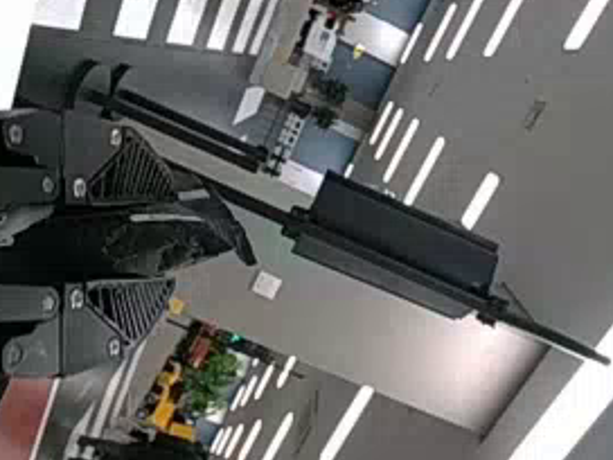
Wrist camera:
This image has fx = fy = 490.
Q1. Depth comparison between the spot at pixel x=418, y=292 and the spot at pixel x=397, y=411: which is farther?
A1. the spot at pixel x=397, y=411

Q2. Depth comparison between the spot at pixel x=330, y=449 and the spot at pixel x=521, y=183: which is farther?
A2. the spot at pixel x=330, y=449

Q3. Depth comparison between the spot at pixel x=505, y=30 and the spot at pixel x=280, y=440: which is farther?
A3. the spot at pixel x=280, y=440

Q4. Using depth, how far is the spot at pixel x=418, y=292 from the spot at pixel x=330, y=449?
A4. 3.93 metres

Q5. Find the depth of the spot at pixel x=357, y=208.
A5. 1.68 metres

